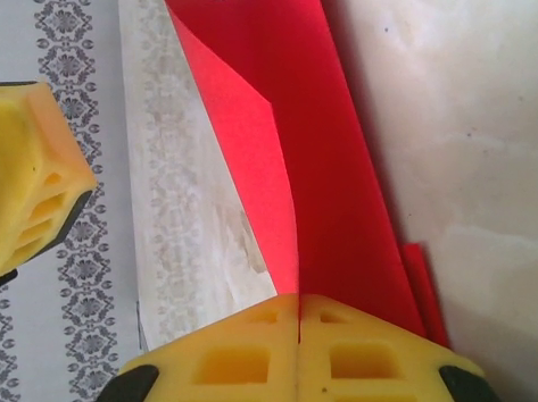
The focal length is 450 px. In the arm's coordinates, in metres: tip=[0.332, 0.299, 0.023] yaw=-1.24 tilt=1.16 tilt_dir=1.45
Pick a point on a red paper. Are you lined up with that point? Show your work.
Red paper: pixel (257, 45)
Where the gripper would land if lowered vertically: (358, 305)
Offset right in the picture ≈ -0.022 m
Offset up in the picture ≈ 0.059 m
Picture right, in the arm's axes = (cos(yaw), sin(yaw)) = (cos(-1.24), sin(-1.24)) = (0.325, -0.946)
Picture up, in the arm's axes = (-sin(yaw), cos(yaw)) = (0.946, 0.325)
Move = offset right × picture right + offset up × picture up = -0.022 × (0.325, -0.946) + 0.059 × (0.946, 0.325) = (0.049, 0.040) m
Target = tip + move = (0.332, 0.299) + (0.049, 0.040) = (0.381, 0.339) m
Length of the move = √(0.049² + 0.040²) = 0.063 m
Lined up (within 0.02 m)? 0.063 ≥ 0.02, so no
